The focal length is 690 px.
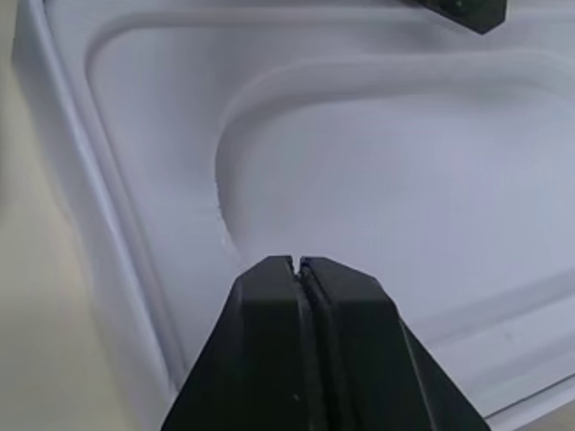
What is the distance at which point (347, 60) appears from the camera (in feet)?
0.494

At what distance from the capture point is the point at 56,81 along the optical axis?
0.115 m

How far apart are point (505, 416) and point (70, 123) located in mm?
91

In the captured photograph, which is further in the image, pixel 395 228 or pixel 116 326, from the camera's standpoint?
pixel 395 228

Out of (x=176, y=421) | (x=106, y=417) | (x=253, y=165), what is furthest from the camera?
(x=253, y=165)

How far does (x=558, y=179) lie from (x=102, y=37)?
0.382 feet

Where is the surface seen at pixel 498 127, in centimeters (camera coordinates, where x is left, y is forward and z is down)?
(-5.2, 17.5, -2.2)

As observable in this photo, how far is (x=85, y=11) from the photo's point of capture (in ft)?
0.401

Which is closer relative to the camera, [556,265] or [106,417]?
[106,417]

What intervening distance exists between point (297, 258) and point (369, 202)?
0.023 m

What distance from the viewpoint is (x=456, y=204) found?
0.157 metres

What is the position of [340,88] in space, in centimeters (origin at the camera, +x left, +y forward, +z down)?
(-1.1, 15.2, -2.8)

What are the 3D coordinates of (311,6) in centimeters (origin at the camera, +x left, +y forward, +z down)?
(-0.5, 14.9, -4.5)

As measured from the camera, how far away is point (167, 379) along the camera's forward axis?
9.7 cm

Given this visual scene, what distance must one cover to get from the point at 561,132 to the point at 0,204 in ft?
0.468

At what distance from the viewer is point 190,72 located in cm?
12.8

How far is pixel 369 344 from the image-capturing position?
0.231 ft

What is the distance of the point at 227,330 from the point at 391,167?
0.088 m

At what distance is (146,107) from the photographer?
0.395ft

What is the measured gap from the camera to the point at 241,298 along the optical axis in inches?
2.98

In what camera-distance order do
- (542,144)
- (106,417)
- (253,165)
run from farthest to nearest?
(542,144), (253,165), (106,417)

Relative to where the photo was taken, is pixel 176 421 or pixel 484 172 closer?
pixel 176 421

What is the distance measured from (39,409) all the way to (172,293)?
2.6 cm
